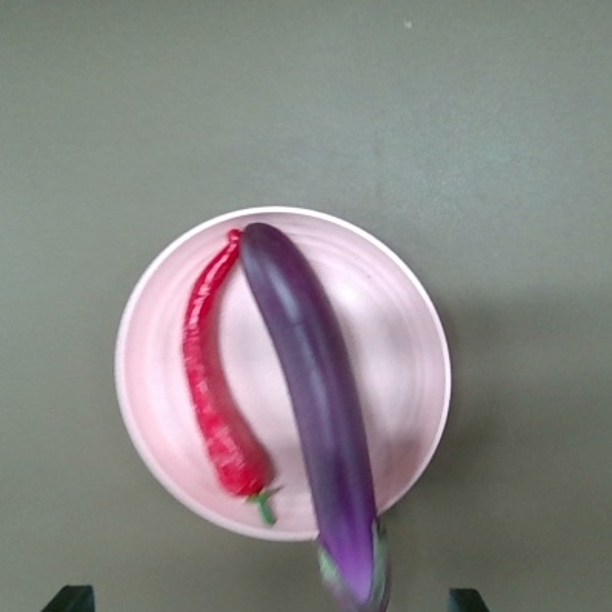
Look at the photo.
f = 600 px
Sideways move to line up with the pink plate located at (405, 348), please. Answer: Right by 6.4 centimeters
